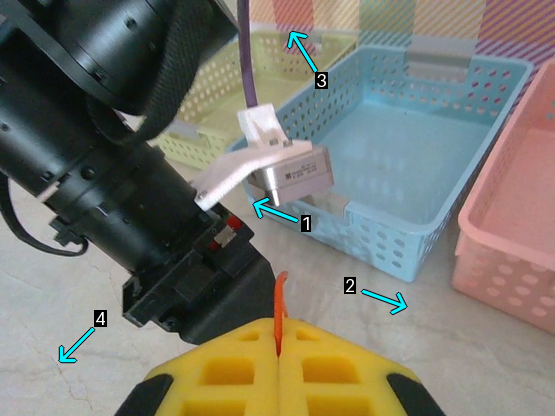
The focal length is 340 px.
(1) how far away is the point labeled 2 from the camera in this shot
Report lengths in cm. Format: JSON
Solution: {"result_cm": 28.3}
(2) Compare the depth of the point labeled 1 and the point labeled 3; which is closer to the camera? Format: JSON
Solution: {"result": "point labeled 1"}
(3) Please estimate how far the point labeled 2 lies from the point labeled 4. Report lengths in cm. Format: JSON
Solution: {"result_cm": 30.3}
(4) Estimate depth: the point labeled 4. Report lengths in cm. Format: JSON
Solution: {"result_cm": 30.0}
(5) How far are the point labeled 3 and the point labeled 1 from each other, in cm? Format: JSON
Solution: {"result_cm": 34.1}
